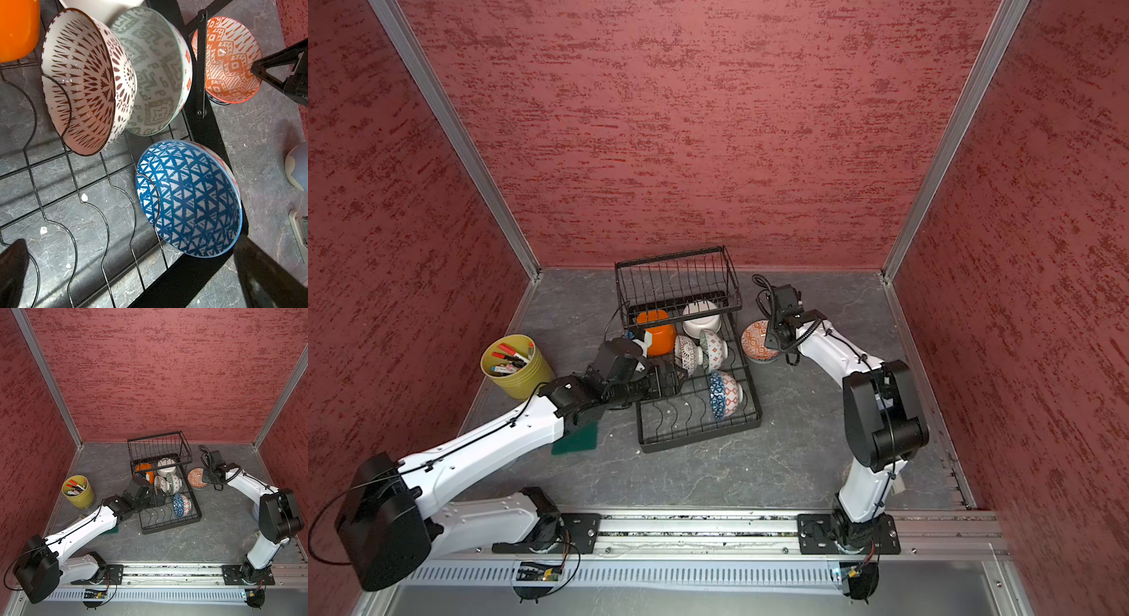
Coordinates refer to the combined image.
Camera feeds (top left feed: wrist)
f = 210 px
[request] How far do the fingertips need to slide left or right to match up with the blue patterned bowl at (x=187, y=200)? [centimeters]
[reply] right: 6.6 cm
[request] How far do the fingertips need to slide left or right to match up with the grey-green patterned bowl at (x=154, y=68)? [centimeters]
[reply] right: 3.1 cm
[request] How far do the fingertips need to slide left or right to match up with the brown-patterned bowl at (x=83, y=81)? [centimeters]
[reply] left: 4.9 cm
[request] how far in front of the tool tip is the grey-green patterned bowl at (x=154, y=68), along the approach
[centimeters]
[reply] 19.5 cm
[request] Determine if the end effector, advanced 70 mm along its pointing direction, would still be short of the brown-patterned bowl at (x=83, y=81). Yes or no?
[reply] yes
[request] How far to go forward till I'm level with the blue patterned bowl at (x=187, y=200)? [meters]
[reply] 0.116 m
